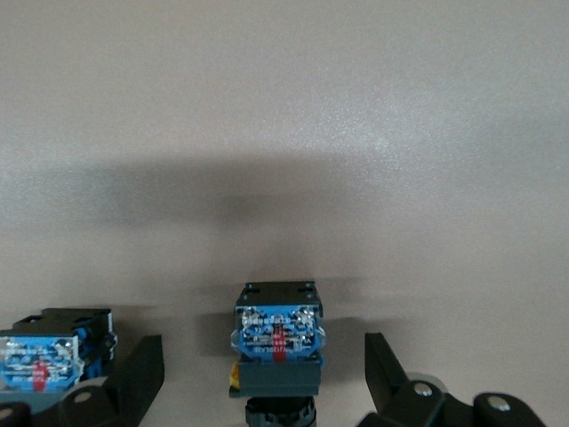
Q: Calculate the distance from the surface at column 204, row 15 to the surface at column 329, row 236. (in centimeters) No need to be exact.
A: 11 centimetres.
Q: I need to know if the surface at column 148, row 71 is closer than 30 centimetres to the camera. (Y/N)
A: Y.
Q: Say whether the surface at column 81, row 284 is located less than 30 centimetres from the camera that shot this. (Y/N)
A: Y.
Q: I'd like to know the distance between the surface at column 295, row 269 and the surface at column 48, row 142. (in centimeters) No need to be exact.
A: 13 centimetres.
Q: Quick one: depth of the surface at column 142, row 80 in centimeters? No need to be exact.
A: 15 centimetres.
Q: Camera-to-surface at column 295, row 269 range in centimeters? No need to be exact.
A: 16 centimetres.
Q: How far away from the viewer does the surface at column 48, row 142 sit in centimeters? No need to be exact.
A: 15 centimetres.
